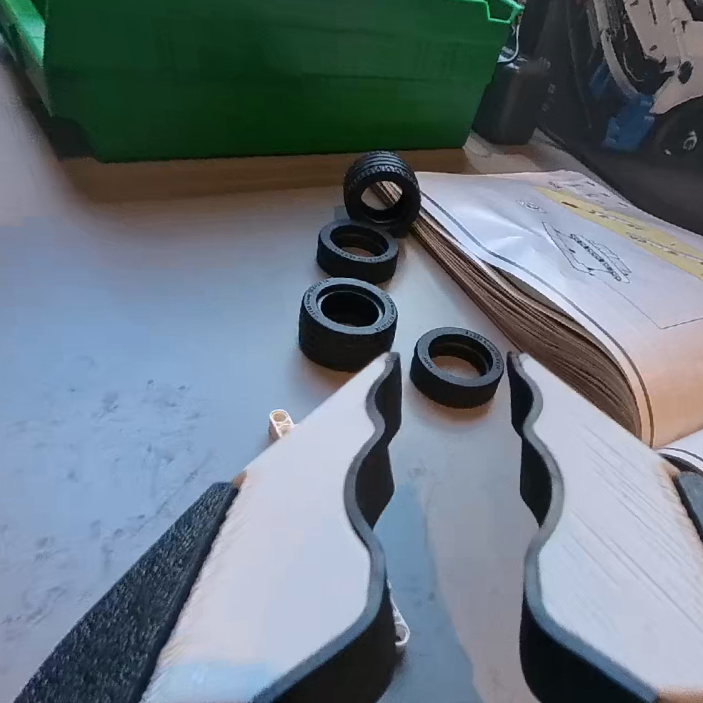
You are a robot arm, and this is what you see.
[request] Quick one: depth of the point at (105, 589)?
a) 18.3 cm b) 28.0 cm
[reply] a
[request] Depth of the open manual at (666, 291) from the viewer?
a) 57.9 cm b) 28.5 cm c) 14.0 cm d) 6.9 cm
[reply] b
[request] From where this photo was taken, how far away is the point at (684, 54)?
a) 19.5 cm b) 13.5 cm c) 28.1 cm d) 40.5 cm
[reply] d
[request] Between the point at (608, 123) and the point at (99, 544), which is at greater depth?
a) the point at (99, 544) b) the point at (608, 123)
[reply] b
